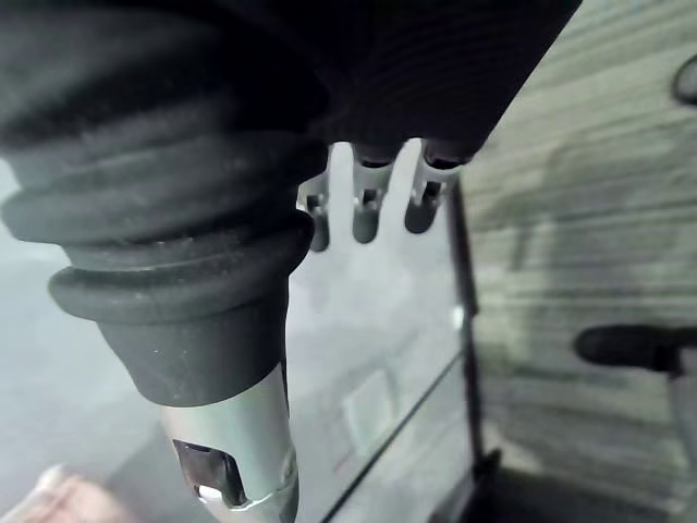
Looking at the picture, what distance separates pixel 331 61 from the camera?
0.166ft

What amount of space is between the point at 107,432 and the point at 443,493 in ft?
2.164

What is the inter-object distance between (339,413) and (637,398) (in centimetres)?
56.0

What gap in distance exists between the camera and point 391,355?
0.522m

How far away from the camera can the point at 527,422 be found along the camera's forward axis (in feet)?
2.362

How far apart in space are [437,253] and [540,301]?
21.3cm

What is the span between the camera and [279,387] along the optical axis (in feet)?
0.259

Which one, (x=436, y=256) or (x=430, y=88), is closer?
(x=430, y=88)

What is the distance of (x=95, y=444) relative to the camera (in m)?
0.227

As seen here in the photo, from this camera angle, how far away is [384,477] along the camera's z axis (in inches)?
19.82

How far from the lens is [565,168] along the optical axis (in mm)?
547

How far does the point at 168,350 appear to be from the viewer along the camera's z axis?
0.198ft

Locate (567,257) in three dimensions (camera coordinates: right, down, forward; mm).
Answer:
(403, -32, 586)

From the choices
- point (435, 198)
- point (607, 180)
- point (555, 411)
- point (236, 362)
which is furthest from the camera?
point (555, 411)

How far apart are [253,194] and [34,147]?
1.04 inches

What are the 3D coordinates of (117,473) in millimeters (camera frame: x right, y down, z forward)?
(-160, 142, 238)

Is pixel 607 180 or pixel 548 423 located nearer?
pixel 607 180

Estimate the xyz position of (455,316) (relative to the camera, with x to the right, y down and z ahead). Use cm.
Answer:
(25.2, 8.8, 72.0)

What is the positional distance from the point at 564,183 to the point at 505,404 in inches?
18.67

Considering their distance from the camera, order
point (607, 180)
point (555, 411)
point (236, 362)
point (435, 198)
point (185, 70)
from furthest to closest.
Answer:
point (555, 411) > point (607, 180) > point (435, 198) > point (236, 362) > point (185, 70)

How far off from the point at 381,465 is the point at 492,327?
1.223 ft

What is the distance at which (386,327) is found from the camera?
51.2cm

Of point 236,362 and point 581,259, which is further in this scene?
point 581,259
